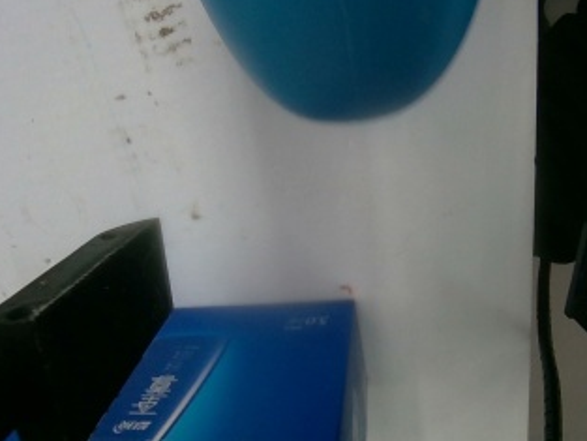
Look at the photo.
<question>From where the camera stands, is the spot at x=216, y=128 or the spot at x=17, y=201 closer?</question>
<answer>The spot at x=216, y=128</answer>
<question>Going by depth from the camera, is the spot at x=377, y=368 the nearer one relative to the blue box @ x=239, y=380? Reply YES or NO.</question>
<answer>NO</answer>
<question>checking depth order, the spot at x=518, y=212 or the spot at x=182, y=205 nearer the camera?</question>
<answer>The spot at x=518, y=212</answer>
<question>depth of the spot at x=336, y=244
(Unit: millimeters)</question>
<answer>Roughly 322 millimetres</answer>
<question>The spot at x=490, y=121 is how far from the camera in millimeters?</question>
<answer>Roughly 265 millimetres</answer>
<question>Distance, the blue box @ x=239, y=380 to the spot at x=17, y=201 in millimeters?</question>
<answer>Roughly 251 millimetres</answer>
